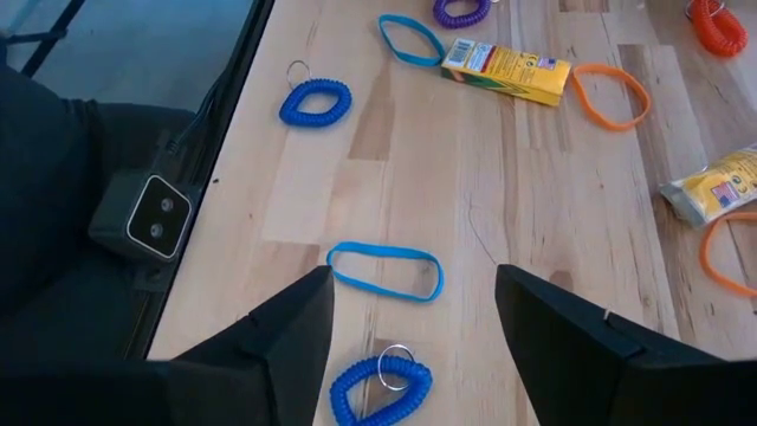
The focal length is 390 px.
Operator: If this photo were mirrored by mistake, on which side of the purple coil at <453, 23> would the blue coil at <324, 86> appear, left or right?
A) left
B) right
Robot: B)
Operator: From the camera's view, which side of the yellow packet at <707, 194> should you push, left or right, to slide it away from the blue coil at <324, 86>?
A) left
B) right
Robot: A)
Operator: Trimming the image from the bottom edge upward, which of the yellow packet at <707, 194> or the blue coil at <324, 86> stays visible longer?
A) the yellow packet
B) the blue coil
Robot: B)
Operator: For a person facing the camera, which one is on their right, the purple coil at <453, 23> or the yellow packet at <707, 194>?
A) the purple coil
B) the yellow packet
Robot: A)
